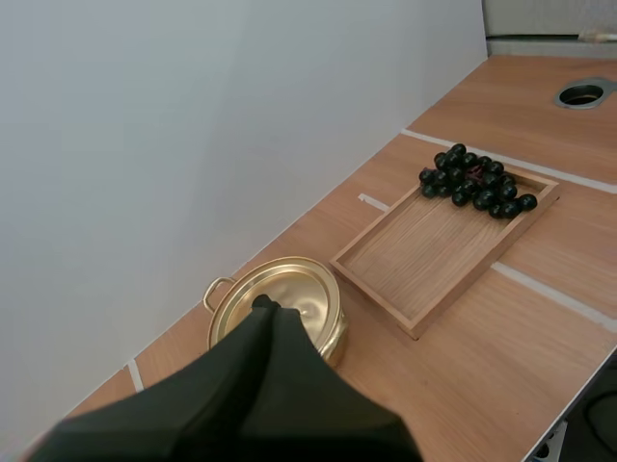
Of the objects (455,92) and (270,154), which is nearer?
(270,154)

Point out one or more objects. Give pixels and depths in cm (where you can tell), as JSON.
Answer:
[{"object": "gold pot", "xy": [283, 301]}, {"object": "wooden tray", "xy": [434, 252], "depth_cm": 48.0}]

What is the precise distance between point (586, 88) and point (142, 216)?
2.270 feet

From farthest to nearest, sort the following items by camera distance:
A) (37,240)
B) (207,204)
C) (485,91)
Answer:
1. (485,91)
2. (207,204)
3. (37,240)

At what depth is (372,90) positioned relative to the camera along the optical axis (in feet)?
2.08

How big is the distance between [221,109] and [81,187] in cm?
19.9

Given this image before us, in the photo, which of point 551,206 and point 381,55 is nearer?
point 551,206

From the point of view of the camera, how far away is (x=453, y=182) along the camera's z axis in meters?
0.51

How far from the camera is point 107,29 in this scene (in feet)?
1.32

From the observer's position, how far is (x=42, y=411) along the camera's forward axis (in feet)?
1.77

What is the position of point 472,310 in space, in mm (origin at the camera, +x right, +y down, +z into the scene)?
(177, 95, 416)

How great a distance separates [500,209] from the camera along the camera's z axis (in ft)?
1.48

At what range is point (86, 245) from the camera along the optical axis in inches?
18.91

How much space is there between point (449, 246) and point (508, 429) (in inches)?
8.37

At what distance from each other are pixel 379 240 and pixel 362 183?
5.89 inches

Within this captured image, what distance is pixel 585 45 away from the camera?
624 mm

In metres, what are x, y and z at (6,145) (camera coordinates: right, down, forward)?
(-0.325, -0.084, 0.395)

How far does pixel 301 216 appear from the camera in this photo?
2.151ft
